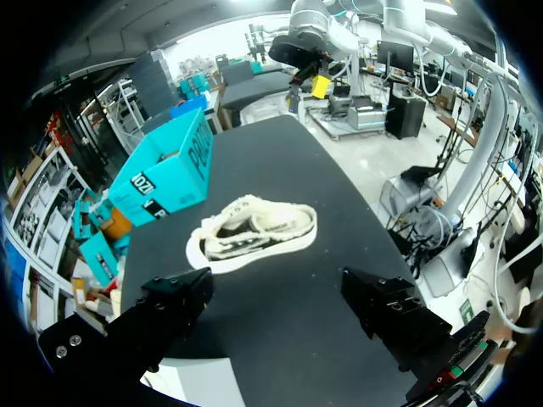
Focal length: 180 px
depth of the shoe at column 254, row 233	0.296 meters
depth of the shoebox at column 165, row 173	0.363 meters
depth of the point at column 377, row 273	0.271 meters
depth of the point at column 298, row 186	0.437 meters
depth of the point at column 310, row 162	0.488 meters
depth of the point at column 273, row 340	0.234 meters
